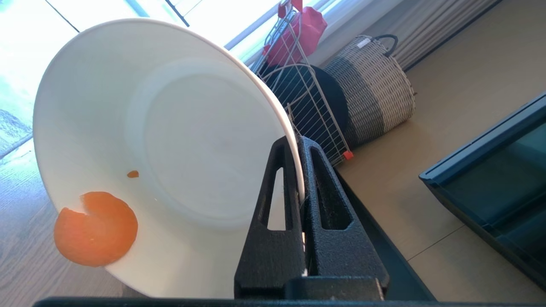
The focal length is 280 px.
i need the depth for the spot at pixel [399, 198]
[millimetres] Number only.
816
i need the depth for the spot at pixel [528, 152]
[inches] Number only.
23.5
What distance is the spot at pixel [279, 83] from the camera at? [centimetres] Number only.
89.7
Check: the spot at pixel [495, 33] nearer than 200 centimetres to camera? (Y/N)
Y
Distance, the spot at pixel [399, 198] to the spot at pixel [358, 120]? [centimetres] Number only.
28.3
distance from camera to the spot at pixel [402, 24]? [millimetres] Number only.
1082
